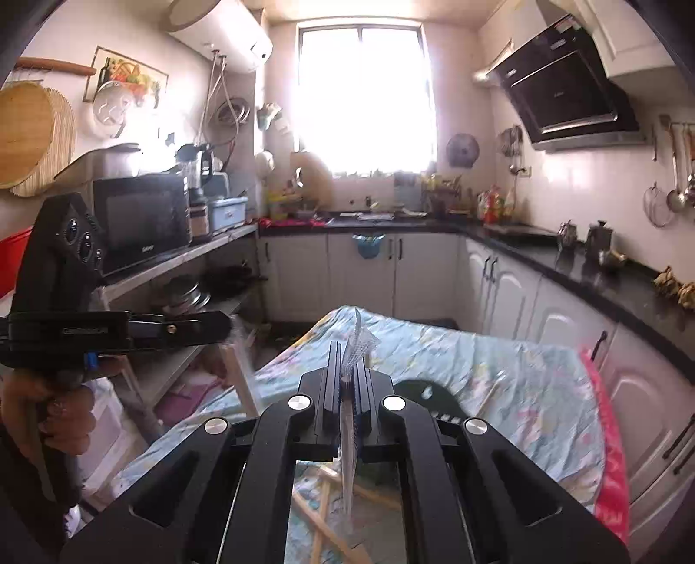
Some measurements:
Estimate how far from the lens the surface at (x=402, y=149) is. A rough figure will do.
1.9 m
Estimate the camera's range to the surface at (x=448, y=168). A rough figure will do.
1.9 m
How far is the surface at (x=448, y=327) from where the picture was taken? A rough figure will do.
1.6 m
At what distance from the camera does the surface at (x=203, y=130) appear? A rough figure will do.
1.3 m
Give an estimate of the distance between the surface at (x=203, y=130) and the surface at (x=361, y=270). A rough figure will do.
1.4 m
